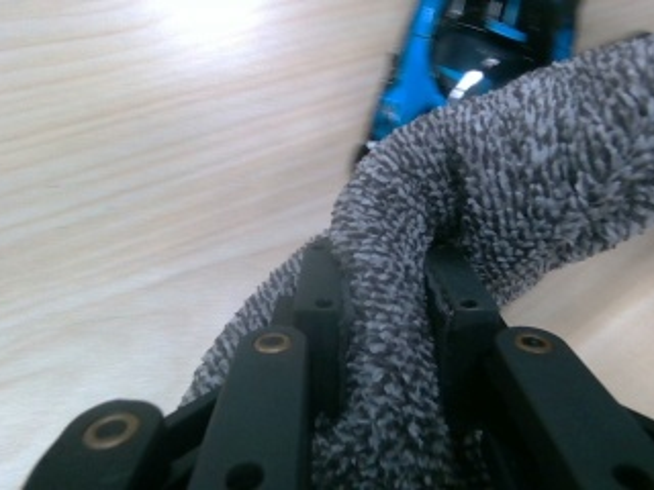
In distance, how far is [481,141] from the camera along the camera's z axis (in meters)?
0.092

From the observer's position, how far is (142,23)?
0.542ft

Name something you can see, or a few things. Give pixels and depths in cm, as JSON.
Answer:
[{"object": "grey cloth", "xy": [558, 154], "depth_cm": 8.8}]

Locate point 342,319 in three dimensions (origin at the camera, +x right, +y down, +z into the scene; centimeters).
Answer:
(0.3, 1.3, 7.8)

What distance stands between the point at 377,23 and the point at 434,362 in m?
0.160

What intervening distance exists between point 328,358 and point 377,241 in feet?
0.081

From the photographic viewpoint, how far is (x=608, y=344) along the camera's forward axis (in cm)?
14.2

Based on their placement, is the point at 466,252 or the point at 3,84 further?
the point at 3,84

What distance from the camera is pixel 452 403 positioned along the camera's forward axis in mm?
76

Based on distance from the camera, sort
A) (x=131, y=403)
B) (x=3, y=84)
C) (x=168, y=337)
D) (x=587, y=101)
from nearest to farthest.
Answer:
1. (x=131, y=403)
2. (x=587, y=101)
3. (x=168, y=337)
4. (x=3, y=84)

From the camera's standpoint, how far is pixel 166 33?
16.5cm

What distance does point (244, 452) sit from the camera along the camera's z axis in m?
0.050

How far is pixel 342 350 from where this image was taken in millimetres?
78

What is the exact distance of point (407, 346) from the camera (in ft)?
0.251

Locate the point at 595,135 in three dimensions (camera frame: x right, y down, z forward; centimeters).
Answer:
(5.3, -2.2, 8.6)

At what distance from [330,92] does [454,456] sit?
0.439ft

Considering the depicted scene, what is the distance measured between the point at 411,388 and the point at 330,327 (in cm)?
1.7

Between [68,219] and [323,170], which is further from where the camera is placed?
[323,170]
